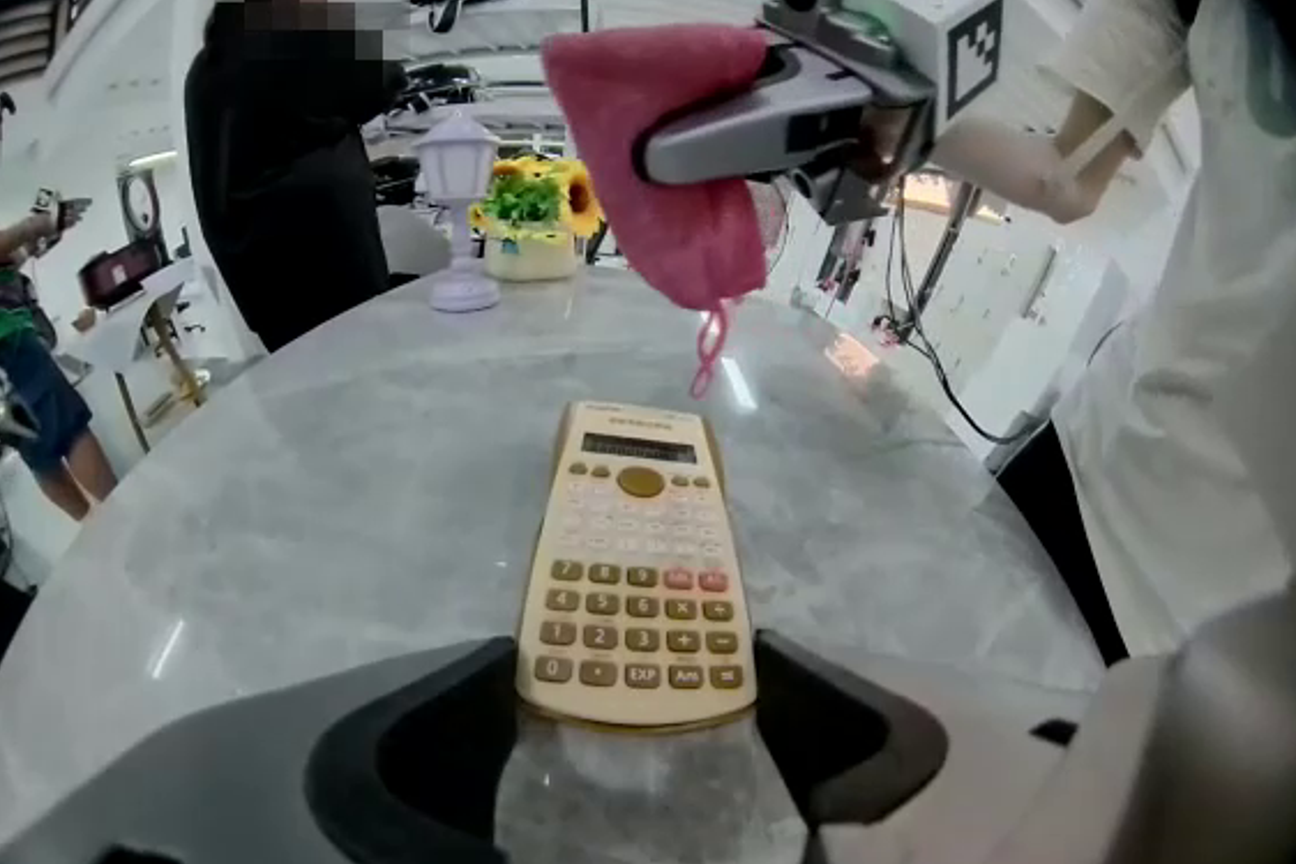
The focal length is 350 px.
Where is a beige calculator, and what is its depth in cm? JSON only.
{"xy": [635, 627], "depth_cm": 9.9}
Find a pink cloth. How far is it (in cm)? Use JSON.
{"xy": [692, 238], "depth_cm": 14.7}
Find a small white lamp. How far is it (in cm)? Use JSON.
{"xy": [455, 185], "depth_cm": 24.1}
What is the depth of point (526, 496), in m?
0.155
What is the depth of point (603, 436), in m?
0.169
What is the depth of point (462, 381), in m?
0.222
